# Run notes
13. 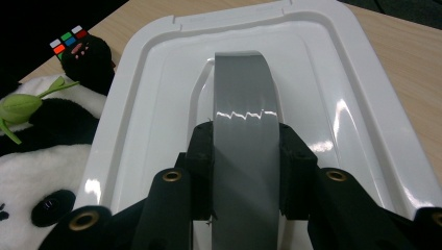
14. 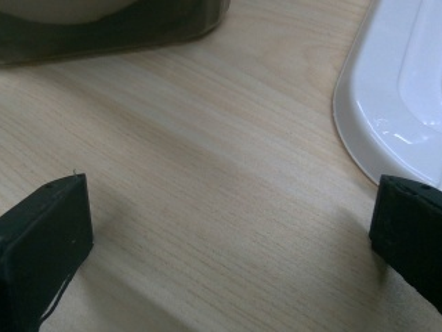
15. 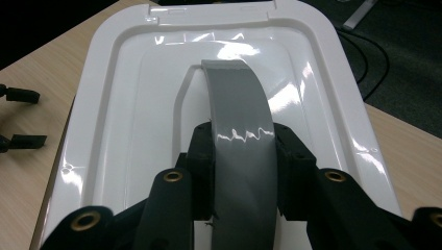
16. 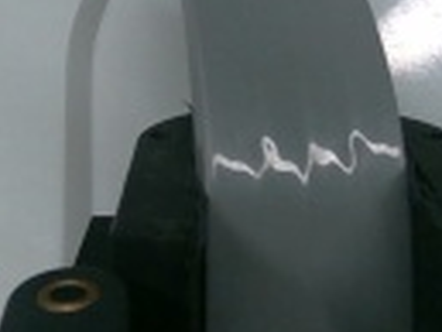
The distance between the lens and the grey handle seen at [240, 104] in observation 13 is 10 cm.
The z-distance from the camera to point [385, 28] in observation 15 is 151 cm.
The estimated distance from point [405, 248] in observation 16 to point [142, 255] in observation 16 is 3 cm.
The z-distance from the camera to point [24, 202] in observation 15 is 31 cm.
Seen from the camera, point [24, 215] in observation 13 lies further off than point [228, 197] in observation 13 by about 7 cm.
